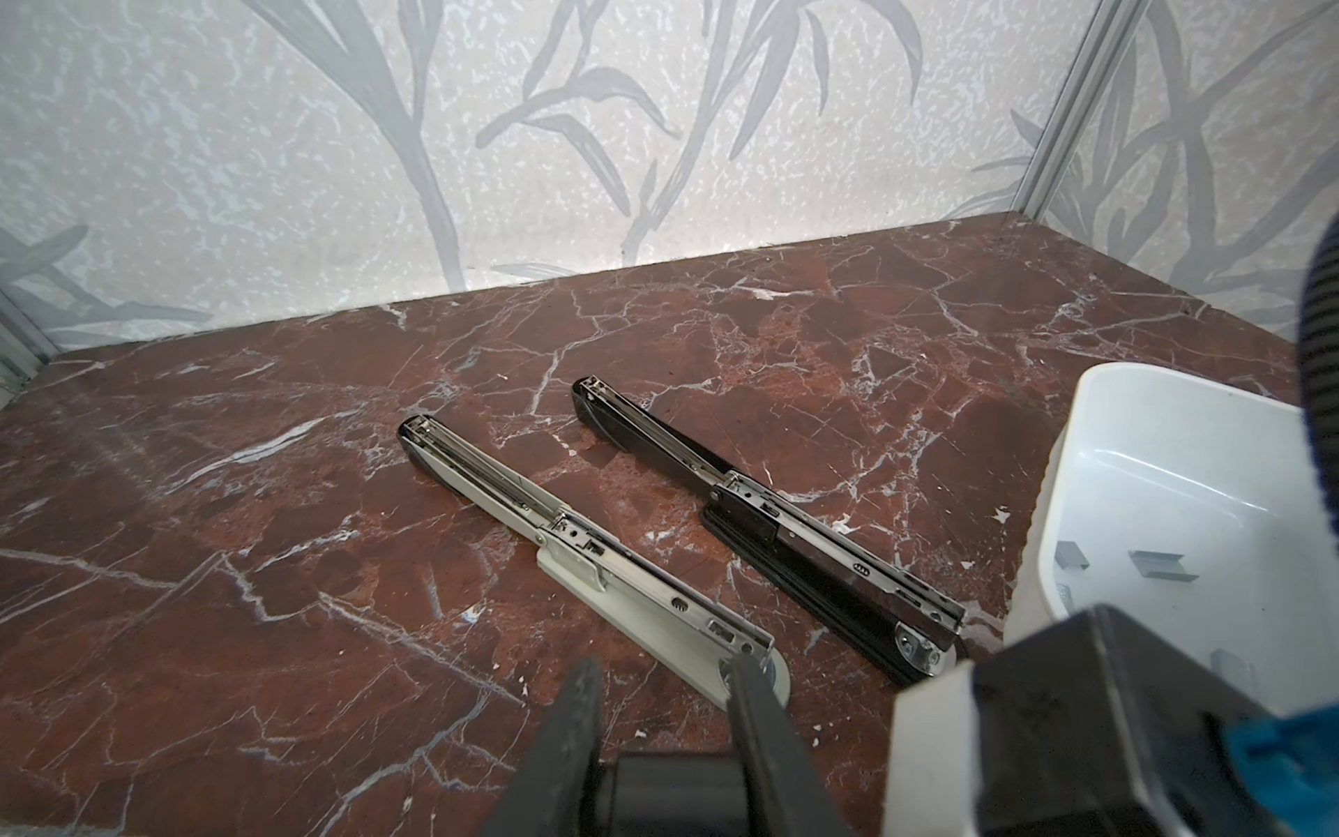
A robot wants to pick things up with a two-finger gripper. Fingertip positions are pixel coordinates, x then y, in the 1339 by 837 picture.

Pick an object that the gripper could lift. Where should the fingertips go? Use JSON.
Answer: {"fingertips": [[524, 566], [579, 510]]}

